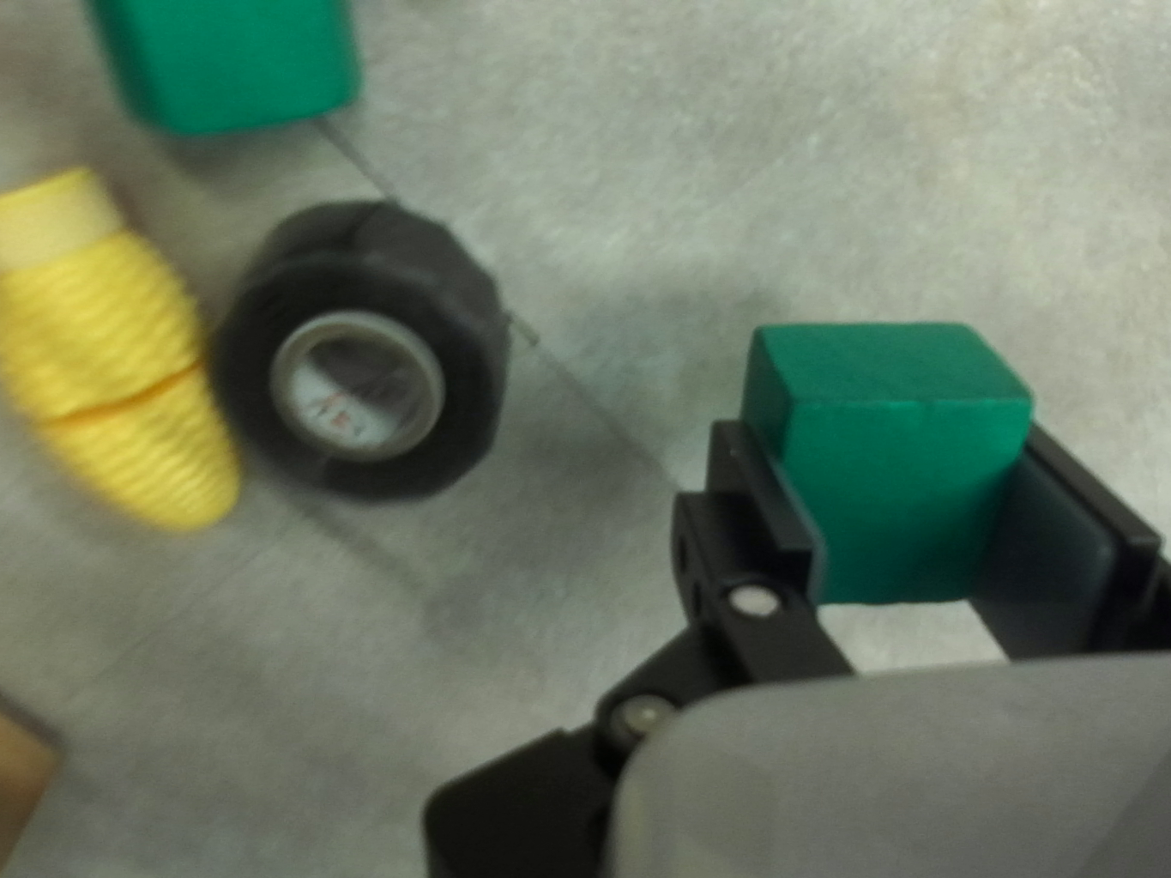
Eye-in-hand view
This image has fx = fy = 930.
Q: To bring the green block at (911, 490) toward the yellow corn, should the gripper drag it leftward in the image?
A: Yes
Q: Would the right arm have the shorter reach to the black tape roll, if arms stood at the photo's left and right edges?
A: No
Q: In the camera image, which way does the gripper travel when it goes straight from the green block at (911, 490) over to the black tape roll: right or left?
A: Left
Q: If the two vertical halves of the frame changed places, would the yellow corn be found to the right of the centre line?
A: Yes
